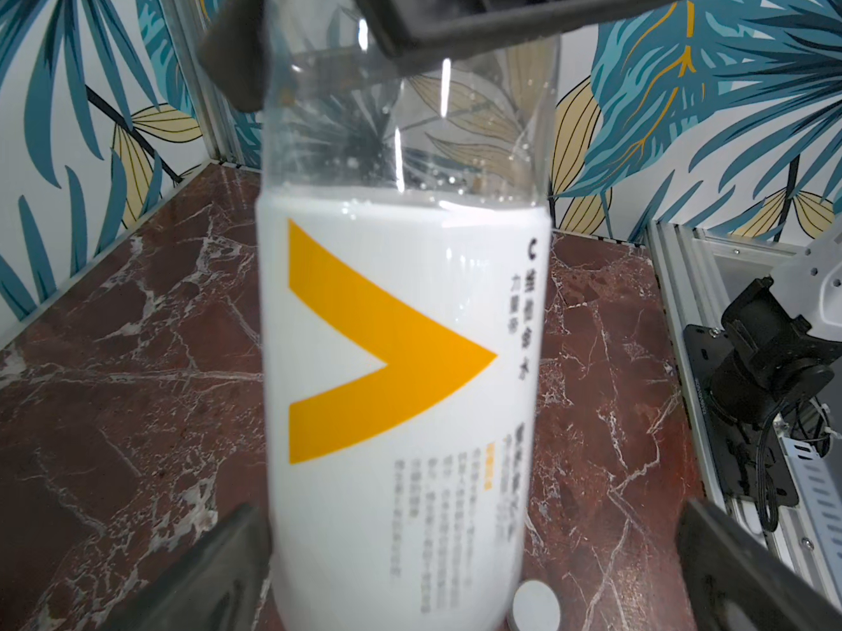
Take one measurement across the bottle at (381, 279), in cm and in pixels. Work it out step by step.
Actual size ≈ 5.7 cm
Edges: (259, 275), (545, 286)
Size in the image = sqrt((545 - 259)^2 + (286 - 275)^2) = 286 px
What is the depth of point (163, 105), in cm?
61.7
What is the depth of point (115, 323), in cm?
46.4
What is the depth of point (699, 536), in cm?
8.6
